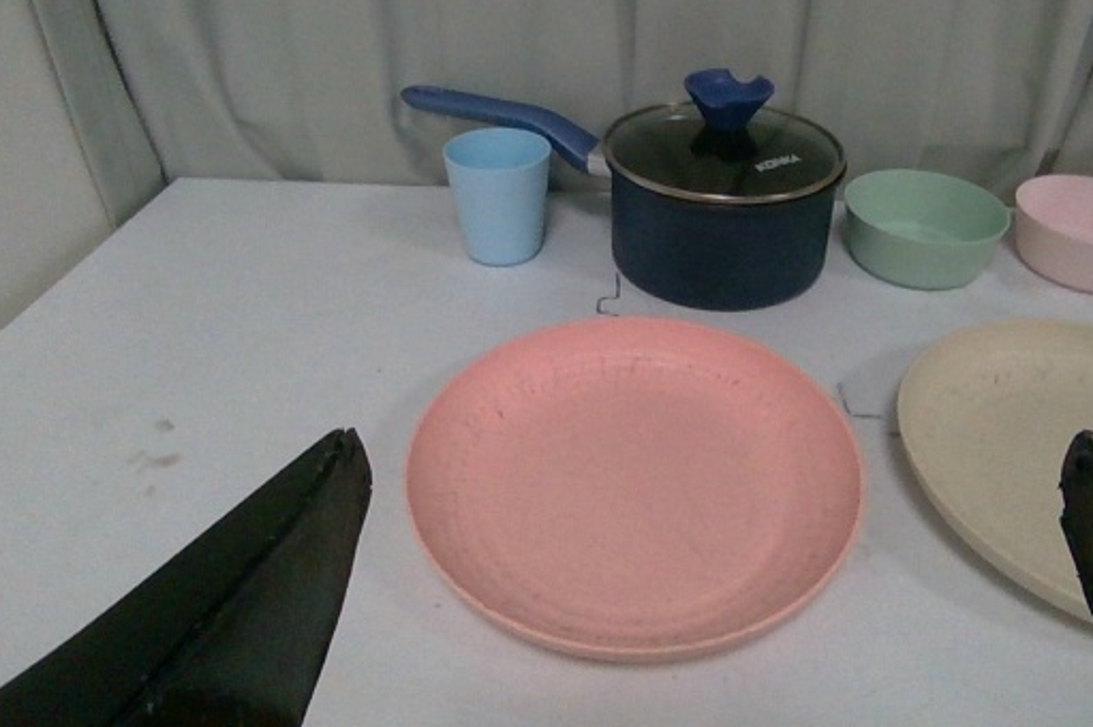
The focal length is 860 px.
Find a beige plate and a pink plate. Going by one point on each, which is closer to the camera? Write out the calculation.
Beige plate: at (993, 405), depth ≈ 49.9 cm
Pink plate: at (636, 486), depth ≈ 43.9 cm
Depths: 43.9 < 49.9
Answer: pink plate
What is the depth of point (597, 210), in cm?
70.9
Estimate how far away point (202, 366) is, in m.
0.527
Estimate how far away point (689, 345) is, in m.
0.515
